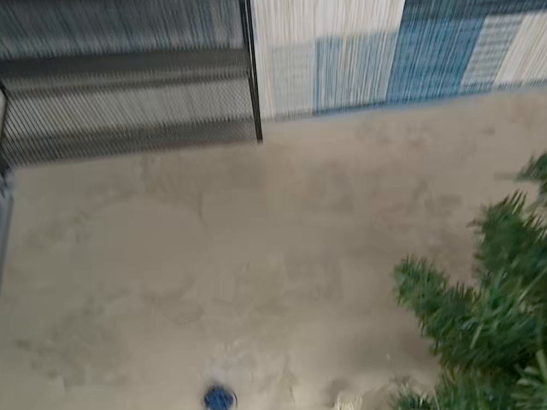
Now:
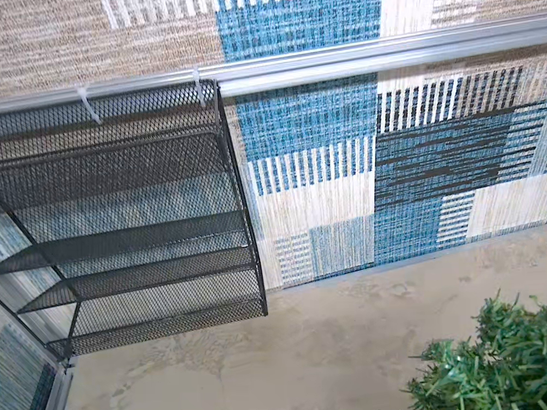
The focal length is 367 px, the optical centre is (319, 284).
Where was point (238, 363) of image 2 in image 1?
[222, 201]
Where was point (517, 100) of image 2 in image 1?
out of view
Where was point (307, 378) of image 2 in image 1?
[304, 224]
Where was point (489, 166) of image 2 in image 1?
out of view
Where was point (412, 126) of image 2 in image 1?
out of view
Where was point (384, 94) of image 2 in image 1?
out of view
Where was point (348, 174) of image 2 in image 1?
out of view
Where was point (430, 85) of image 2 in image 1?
out of view
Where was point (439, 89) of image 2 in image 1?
out of view
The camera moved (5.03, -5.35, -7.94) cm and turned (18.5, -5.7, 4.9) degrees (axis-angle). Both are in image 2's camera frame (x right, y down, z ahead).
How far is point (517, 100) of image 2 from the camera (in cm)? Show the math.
Match in image 1: out of view, so can't triangulate
Depth ≈ 62.9 cm
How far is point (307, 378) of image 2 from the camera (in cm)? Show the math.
Match in image 1: (304, 224)
Lens distortion: small, but non-square pixels can throw off triangulation
Depth ≈ 59.6 cm
